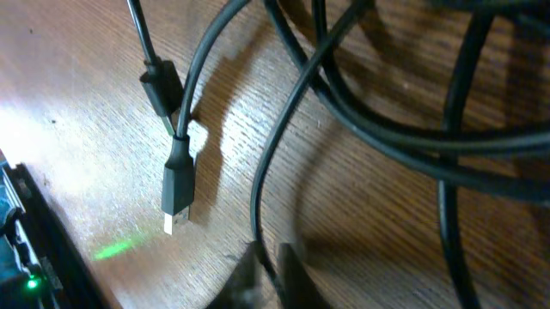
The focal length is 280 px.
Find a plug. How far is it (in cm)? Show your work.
Location: (178, 180)
Opposite edges: (162, 183), (194, 185)
Size in the image = √((194 - 162)² + (185 - 183)²) = 32 px
True size ≈ 1.4 cm
Distance = focal length × true size / size in the image = 280 × 1.4 / 32 = 12.2 cm
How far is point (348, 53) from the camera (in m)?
0.08
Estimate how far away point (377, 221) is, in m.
0.08
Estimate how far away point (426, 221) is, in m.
0.07
